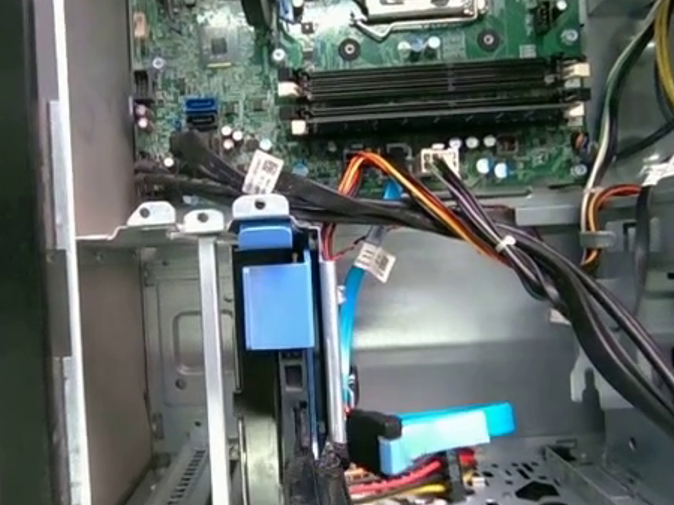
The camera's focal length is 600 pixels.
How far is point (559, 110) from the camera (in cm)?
29.4
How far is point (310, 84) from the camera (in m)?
0.313
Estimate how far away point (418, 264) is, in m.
0.338
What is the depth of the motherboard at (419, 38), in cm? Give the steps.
True span ≈ 24.3 cm
Endpoints: (132, 38), (581, 38)
Apparent span = 581 − 132 = 449 px
Distance from the camera = focal length × true span / apparent span = 600 × 24.3 / 449 = 32.5 cm
